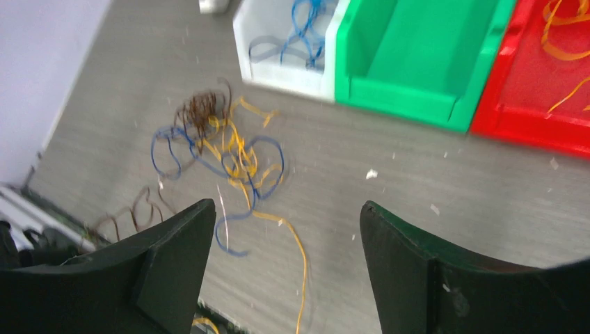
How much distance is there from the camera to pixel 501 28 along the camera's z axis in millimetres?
204

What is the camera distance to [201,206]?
13.1 cm

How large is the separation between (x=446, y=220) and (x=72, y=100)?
646mm

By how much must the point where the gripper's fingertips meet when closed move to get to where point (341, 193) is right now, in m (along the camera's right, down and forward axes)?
(0.053, 0.004, 0.152)

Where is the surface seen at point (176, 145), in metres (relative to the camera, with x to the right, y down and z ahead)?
(-0.158, -0.034, 0.414)

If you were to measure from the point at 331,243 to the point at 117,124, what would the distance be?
1.304ft

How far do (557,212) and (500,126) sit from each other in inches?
3.14

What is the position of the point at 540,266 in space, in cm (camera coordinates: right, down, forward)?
(18.8, 7.2, 22.4)

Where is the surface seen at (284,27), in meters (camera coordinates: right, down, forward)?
(-0.009, -0.176, 0.368)

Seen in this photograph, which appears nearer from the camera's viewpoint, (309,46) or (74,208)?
(309,46)

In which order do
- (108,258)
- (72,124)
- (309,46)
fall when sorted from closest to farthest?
(108,258)
(309,46)
(72,124)

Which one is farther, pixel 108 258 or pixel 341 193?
pixel 341 193

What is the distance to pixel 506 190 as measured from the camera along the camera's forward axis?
24.5cm

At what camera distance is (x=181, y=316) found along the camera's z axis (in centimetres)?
10.6

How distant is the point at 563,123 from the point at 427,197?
10.7cm

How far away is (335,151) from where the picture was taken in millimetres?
316

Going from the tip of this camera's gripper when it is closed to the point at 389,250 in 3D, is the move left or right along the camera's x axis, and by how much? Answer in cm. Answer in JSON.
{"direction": "right", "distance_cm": 3.8}

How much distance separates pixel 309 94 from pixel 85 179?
0.400 m

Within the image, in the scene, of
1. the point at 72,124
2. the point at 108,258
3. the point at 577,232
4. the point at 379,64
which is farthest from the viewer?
the point at 72,124

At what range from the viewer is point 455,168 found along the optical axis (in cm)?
26.5

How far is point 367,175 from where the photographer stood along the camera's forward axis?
0.296m

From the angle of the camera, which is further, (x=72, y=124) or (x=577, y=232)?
(x=72, y=124)

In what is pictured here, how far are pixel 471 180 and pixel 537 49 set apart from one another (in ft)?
0.420

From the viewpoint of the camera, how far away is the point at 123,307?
0.070m

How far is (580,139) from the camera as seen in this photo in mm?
203

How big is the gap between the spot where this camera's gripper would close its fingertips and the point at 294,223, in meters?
0.169

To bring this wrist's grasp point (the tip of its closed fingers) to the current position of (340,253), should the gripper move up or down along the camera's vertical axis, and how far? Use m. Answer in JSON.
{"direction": "down", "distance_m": 0.061}
